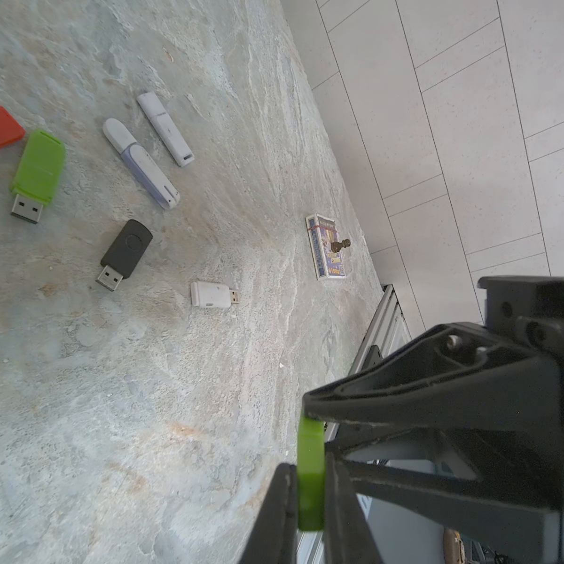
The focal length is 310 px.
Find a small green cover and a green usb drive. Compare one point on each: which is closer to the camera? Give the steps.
Small green cover: at (310, 435), depth ≈ 9.6 cm
Green usb drive: at (34, 184), depth ≈ 17.4 cm
Comparison: 9.6 < 17.4
Closer: small green cover
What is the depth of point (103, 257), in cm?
20.2
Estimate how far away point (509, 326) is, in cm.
11.9
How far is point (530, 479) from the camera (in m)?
0.106
